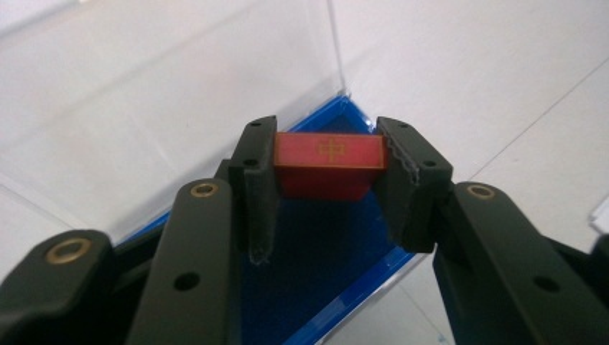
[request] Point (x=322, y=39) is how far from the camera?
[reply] It's 19.8 cm away.
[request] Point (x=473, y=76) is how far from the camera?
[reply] It's 18.7 cm away.
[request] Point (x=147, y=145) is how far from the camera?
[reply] It's 17.1 cm away.
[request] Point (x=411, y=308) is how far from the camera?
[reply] It's 14.1 cm away.
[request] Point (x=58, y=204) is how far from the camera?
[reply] It's 15.9 cm away.
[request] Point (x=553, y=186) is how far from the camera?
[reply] It's 16.2 cm away.
